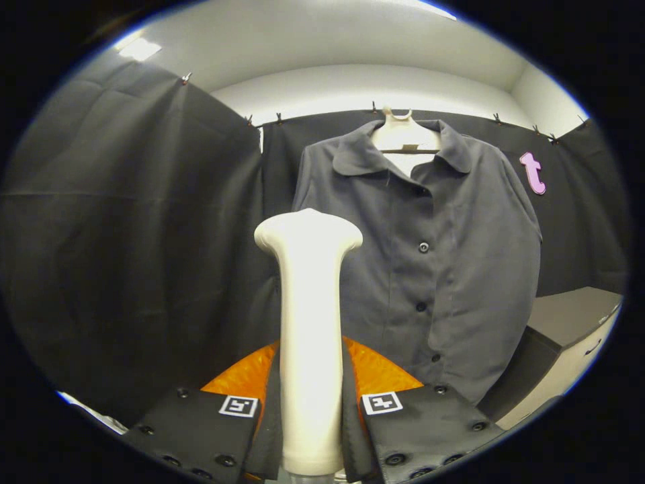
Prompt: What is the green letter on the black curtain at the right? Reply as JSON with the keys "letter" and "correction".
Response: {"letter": "t", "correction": "The letter is pink or purple, not green."}

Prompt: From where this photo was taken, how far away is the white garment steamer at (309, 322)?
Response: approx. 0.112 m

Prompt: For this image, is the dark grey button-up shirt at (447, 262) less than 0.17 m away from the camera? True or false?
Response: false

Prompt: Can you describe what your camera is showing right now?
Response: A white handheld tool with a wide head is held upright between my gripper's fingers, in front of a dark button-up garment on a hanger, with black curtains behind it.

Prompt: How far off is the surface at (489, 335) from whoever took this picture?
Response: approx. 0.242 m

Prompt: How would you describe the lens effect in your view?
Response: Strong fisheye distortion with dark corners

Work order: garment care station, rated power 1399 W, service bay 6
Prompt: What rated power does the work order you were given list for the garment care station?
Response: The work order lists a rated power of 1399 W.

